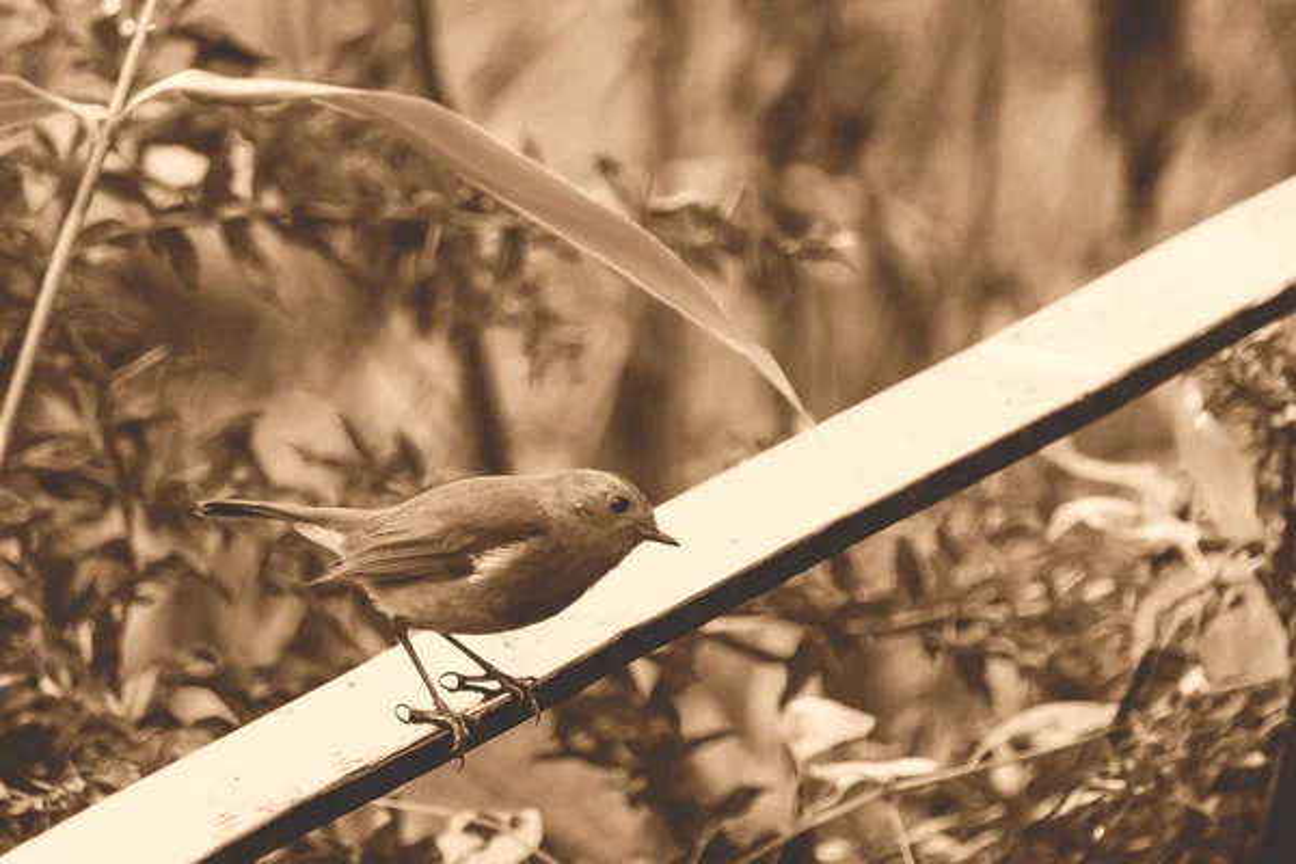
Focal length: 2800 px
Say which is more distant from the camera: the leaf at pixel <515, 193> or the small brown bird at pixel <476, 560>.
small brown bird
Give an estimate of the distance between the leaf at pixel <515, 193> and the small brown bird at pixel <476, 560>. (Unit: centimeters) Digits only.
18.7
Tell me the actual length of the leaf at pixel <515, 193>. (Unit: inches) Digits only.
6.6
